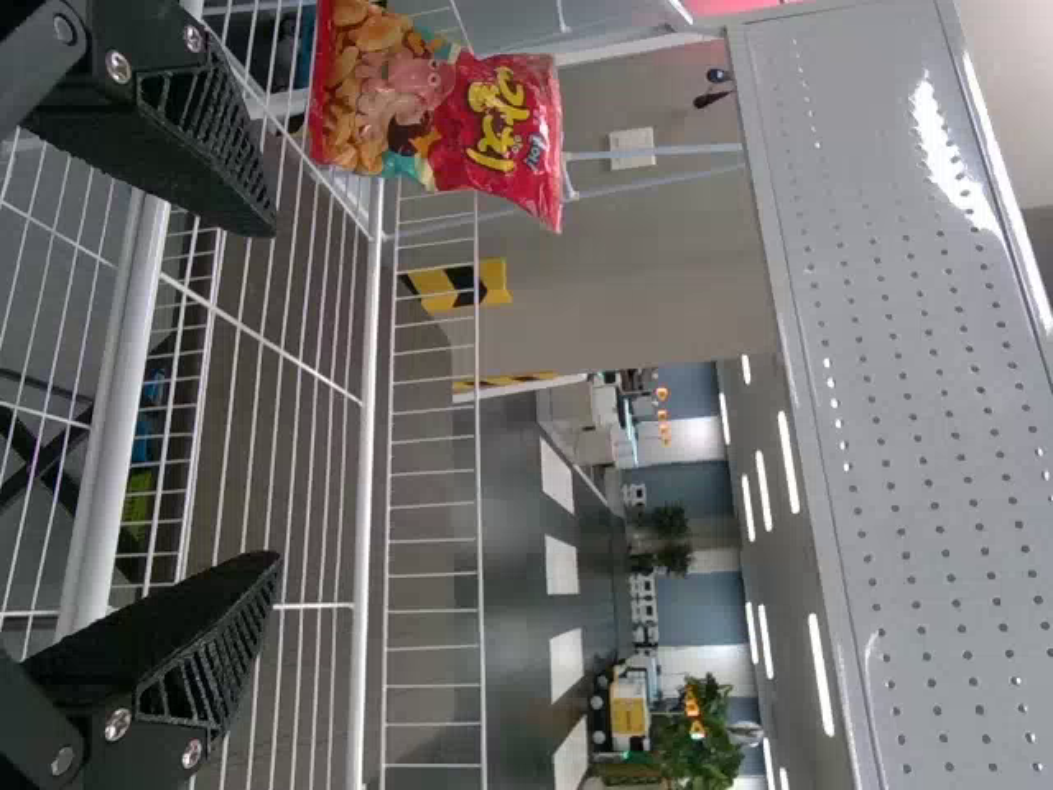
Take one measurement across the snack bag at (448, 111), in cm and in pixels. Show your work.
True size ≈ 21.1 cm
Opposite edges: (314, 73), (559, 144)
Size in the image = √((559 − 314)² + (144 − 73)²) = 255 px
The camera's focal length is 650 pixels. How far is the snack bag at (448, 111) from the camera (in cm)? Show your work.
Distance from the camera = focal length × true size ÷ size in the image = 650 × 21.1 ÷ 255 = 53.8 cm
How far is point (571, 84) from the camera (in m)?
1.89
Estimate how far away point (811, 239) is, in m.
0.52
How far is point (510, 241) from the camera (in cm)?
177.5
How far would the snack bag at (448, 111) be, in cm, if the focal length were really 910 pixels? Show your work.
Distance from the camera = focal length × true size ÷ size in the image = 910 × 21.1 ÷ 255 = 75.3 cm
